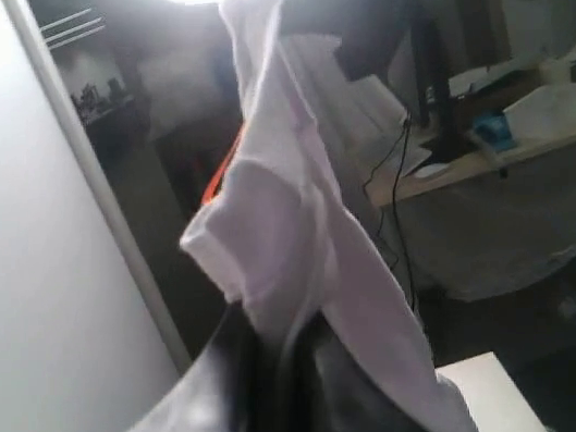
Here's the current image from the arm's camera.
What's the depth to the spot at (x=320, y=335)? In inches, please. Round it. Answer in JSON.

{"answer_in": 4}

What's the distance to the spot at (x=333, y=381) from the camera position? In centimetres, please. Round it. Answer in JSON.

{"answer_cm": 8}

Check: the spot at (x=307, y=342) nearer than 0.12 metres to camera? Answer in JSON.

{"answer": true}

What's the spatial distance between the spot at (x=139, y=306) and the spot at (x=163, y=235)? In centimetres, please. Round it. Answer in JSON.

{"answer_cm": 114}

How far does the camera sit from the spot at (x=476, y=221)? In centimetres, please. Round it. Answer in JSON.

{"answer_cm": 222}

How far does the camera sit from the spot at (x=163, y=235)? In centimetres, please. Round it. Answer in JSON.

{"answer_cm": 244}

